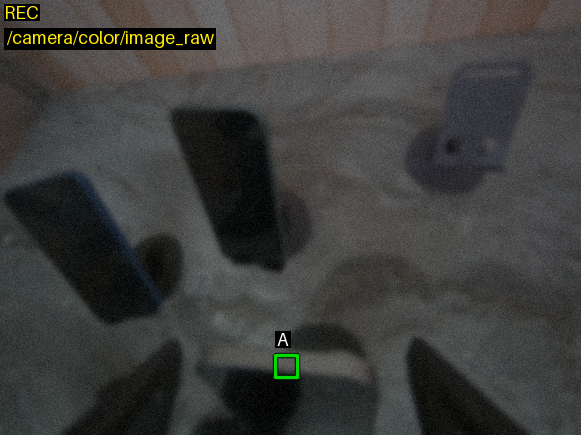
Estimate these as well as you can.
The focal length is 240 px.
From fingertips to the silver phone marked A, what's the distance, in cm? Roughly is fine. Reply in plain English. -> 1 cm from the fingertips.
